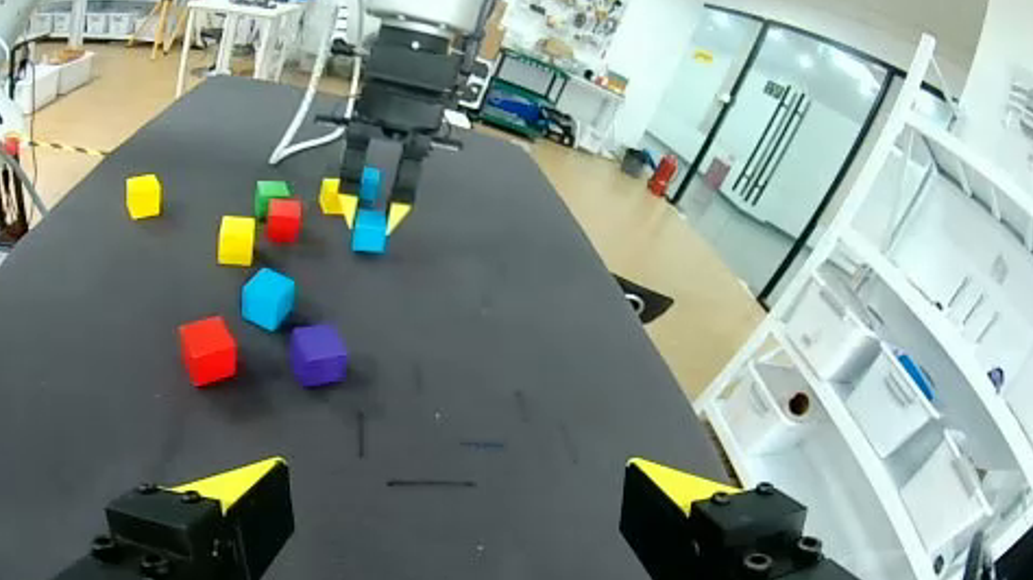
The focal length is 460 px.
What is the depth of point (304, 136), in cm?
61.2
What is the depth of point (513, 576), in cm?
23.8
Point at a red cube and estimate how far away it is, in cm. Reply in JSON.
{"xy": [205, 341], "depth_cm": 25.3}
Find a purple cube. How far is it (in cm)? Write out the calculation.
Pixel: (317, 347)
Edges: (319, 325), (319, 384)
Span in the image = 384 - 325 = 59 px
Physical span ≈ 3.9 cm
Depth = focal length * physical span / span in the image = 460 * 3.9 / 59 = 30.4 cm
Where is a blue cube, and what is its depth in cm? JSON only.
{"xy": [269, 297], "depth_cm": 30.8}
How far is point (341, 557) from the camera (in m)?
0.215
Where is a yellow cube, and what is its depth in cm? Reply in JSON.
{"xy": [142, 188], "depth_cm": 34.5}
